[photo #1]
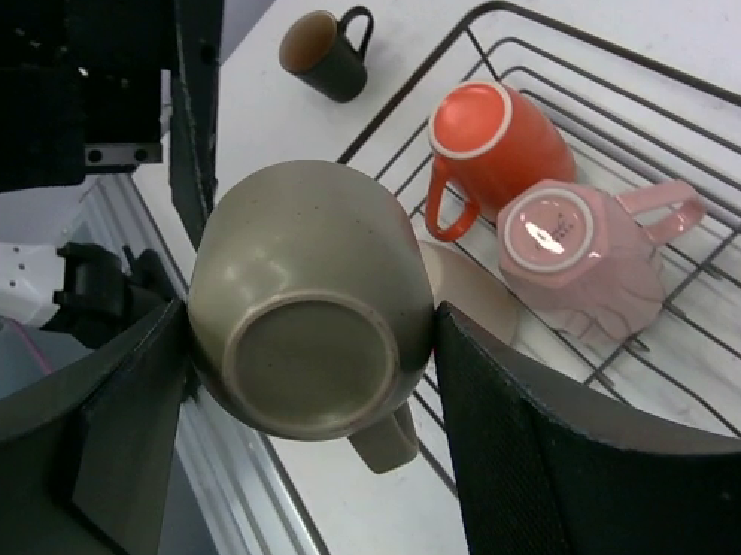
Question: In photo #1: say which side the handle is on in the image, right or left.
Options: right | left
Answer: right

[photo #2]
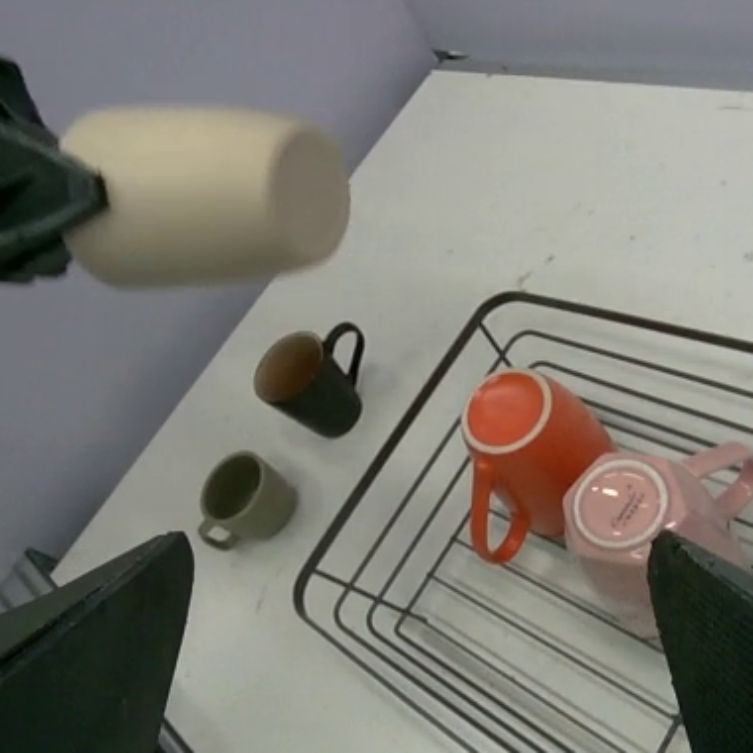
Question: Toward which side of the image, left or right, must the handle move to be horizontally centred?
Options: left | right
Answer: left

